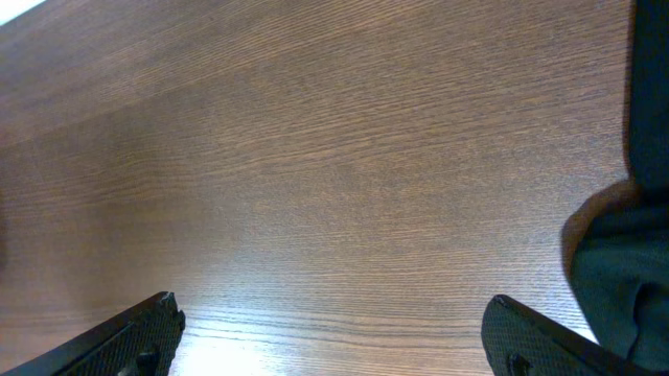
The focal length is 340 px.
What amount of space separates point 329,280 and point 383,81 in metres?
0.180

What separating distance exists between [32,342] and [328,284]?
1.673 feet

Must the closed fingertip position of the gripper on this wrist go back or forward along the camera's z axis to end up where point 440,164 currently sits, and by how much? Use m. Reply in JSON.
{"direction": "forward", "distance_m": 0.170}

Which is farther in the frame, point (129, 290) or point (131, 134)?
point (129, 290)

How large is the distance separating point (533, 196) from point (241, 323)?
299 mm

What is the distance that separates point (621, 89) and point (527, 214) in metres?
0.100

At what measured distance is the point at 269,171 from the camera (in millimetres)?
321

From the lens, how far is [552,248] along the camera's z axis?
9.60 inches

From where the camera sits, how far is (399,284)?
28.8 cm

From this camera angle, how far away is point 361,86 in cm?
27.9

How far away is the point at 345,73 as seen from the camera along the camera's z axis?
283 mm

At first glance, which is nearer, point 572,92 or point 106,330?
point 106,330

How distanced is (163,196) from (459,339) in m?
0.327

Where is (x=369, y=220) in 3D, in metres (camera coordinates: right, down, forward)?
(0.033, 0.029, 0.291)

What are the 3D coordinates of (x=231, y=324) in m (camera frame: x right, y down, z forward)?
(-0.107, 0.147, 0.362)

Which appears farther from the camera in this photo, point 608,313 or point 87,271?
point 87,271

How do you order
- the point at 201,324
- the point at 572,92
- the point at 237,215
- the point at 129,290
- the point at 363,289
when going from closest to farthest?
the point at 572,92 → the point at 363,289 → the point at 237,215 → the point at 201,324 → the point at 129,290

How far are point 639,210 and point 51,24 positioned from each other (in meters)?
0.603

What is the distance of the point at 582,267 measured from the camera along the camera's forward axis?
0.751 feet

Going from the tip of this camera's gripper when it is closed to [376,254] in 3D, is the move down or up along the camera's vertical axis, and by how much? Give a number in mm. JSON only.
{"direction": "down", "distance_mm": 23}

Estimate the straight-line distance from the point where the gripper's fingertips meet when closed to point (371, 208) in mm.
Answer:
198

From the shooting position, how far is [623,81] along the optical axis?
218 mm

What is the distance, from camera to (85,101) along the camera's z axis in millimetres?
400

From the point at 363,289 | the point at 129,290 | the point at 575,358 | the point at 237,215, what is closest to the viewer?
the point at 575,358

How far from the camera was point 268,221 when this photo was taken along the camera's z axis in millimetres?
329

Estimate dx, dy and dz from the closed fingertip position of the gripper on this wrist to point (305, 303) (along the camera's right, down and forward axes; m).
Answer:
(-0.024, 0.077, 0.230)

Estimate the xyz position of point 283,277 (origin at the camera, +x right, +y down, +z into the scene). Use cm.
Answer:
(-4.6, 8.8, 33.0)
